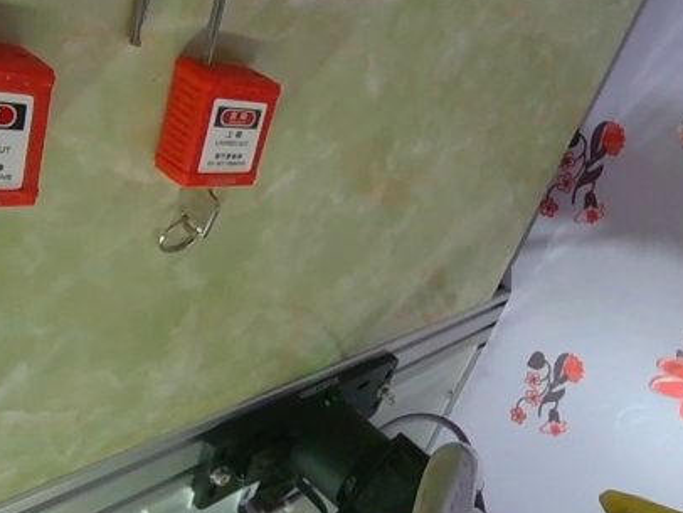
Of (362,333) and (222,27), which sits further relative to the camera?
(362,333)

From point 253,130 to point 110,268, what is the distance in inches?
3.35

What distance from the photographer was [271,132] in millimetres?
320

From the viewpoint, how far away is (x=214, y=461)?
1.406 ft

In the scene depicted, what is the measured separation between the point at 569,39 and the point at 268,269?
29.9 centimetres

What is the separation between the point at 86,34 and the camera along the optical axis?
23.3cm

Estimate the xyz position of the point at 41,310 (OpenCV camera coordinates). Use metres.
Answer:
(-0.120, 0.022, 0.278)

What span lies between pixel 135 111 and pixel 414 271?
298 millimetres

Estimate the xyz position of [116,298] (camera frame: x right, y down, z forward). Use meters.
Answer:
(-0.099, 0.019, 0.305)

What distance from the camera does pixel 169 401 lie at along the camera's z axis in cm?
37.3

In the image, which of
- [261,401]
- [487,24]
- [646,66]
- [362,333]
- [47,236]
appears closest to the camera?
[47,236]

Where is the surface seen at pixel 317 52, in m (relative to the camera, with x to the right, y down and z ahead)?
(-0.010, -0.093, 0.314)

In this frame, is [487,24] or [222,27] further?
[487,24]

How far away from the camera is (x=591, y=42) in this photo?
52.9 cm

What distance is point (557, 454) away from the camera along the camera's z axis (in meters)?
0.723

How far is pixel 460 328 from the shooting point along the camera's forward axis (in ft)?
2.196

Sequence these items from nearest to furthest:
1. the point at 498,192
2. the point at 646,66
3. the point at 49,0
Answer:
1. the point at 49,0
2. the point at 498,192
3. the point at 646,66

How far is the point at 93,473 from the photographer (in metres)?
0.356

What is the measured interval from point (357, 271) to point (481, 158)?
5.27 inches

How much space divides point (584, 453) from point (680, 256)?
245mm

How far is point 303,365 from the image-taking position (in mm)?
468

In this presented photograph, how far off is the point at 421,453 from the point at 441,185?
0.617 ft

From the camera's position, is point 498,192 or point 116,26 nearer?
point 116,26
